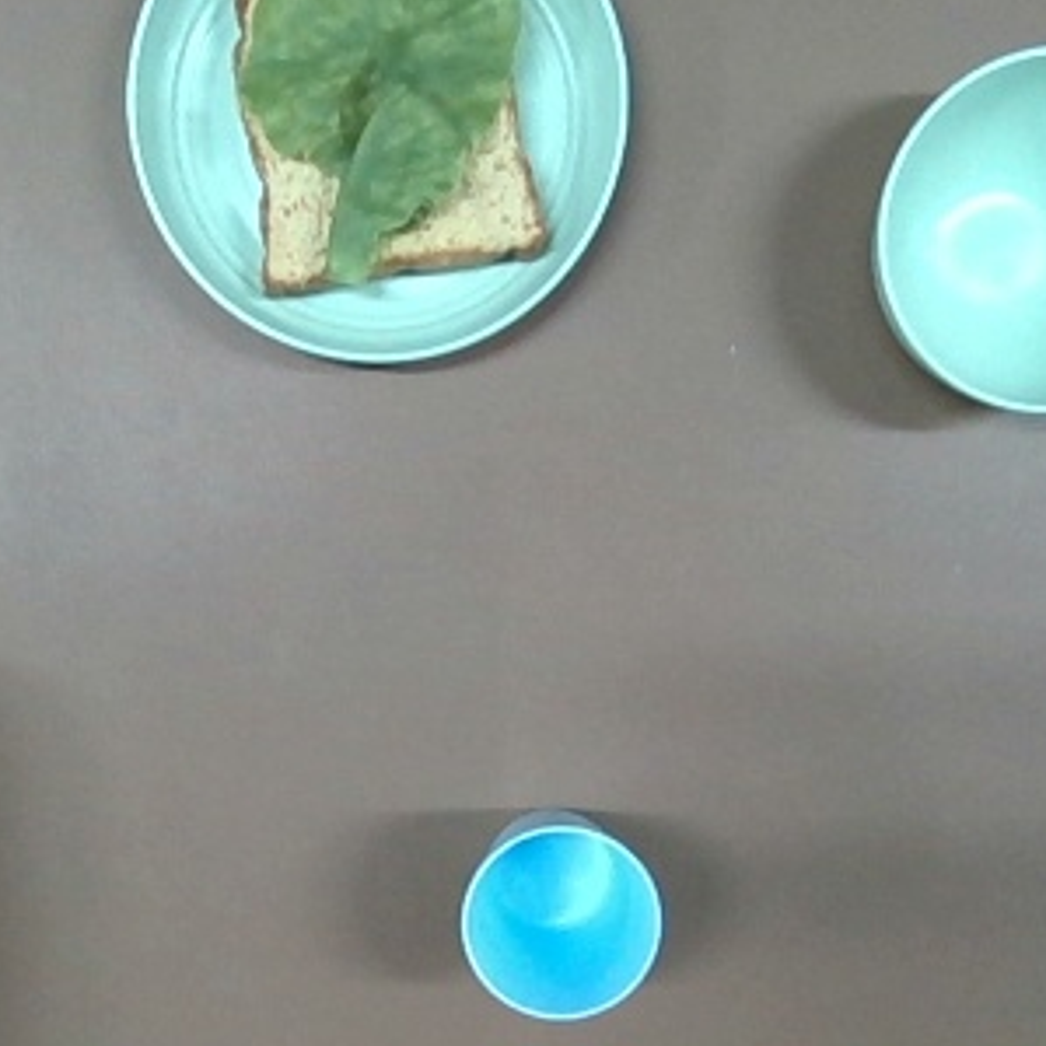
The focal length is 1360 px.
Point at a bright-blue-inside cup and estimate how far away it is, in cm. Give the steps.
Position in the image: (564, 907)
Endpoints: (490, 990), (629, 852)
Apparent size = √((629 − 490)² + (990 − 852)²) = 196 px
Real size ≈ 8.2 cm
Distance = focal length × real size ÷ apparent size = 1360 × 8.2 ÷ 196 = 56.9 cm
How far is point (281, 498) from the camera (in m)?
0.585
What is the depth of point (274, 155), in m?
0.545
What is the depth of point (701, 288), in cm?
57.1
